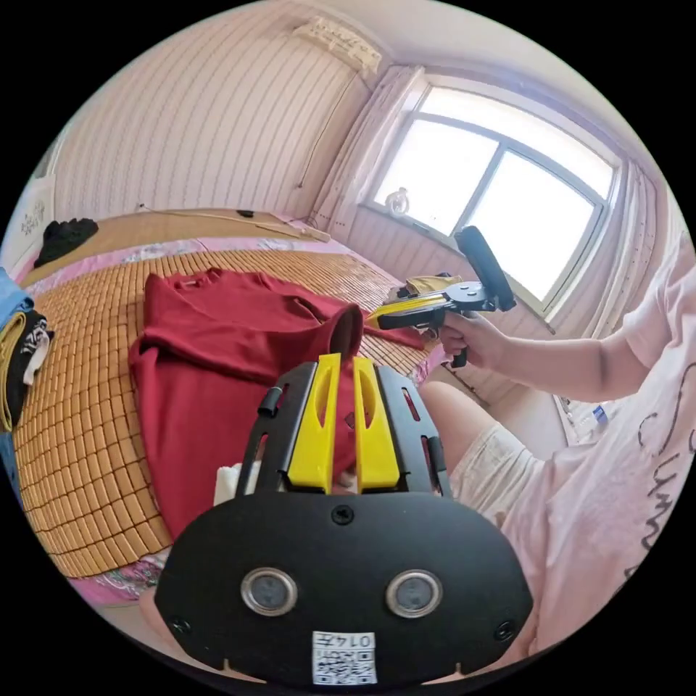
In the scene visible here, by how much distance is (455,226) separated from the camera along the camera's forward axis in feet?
4.727

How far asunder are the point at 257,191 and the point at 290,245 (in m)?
1.084

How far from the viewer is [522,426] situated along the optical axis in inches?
40.61

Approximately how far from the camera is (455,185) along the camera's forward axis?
1.294 m

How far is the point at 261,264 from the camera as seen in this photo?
718 millimetres

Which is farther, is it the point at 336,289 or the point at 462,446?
the point at 336,289

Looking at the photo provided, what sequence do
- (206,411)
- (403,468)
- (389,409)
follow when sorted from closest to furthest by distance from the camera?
(403,468) → (389,409) → (206,411)

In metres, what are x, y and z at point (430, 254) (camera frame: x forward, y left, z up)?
(1.541, -0.681, 0.866)

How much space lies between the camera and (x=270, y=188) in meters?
1.441

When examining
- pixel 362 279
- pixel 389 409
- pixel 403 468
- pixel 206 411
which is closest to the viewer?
pixel 403 468

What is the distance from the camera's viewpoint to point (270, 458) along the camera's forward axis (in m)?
0.064

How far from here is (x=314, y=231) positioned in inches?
51.32

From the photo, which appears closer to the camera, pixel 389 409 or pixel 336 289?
pixel 389 409

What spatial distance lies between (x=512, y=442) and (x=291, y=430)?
0.428 metres

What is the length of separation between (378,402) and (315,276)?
2.664 feet

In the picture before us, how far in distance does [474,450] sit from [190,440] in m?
0.465

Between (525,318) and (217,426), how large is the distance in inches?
76.38

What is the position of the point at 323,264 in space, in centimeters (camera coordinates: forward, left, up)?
(96.0, 13.4, 45.8)

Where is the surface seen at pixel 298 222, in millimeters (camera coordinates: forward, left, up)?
(1578, 471, 1203)

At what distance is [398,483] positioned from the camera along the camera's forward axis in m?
0.062

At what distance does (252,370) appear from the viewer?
1.142ft

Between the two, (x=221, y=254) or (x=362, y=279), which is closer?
(x=221, y=254)

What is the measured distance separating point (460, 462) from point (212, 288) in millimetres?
729
